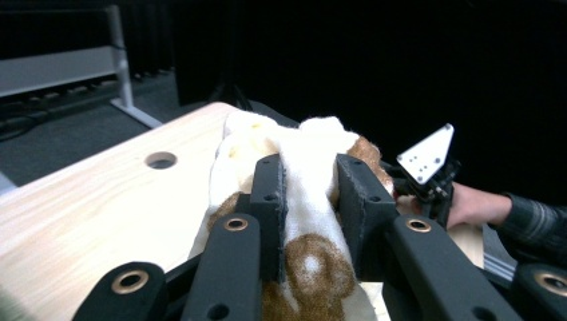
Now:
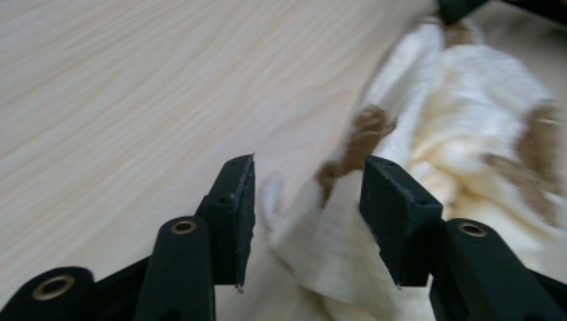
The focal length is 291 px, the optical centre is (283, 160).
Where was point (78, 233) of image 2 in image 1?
hidden
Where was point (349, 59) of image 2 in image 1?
hidden
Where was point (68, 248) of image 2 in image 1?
hidden
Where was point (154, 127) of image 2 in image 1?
hidden
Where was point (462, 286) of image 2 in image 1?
on the gripper
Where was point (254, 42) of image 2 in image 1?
hidden
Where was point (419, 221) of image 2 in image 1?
on the gripper
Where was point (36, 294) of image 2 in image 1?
on the gripper
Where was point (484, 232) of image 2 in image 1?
on the gripper
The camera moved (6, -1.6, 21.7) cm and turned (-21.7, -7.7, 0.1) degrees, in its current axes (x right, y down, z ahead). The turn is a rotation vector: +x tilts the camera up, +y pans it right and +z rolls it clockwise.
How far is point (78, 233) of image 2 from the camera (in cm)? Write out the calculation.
Match in image 1: hidden, so can't triangulate
Depth by eye ≈ 14.6 cm
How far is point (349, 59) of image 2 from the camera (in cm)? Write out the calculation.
Match in image 1: hidden, so can't triangulate
Depth by eye ≈ 23.0 cm
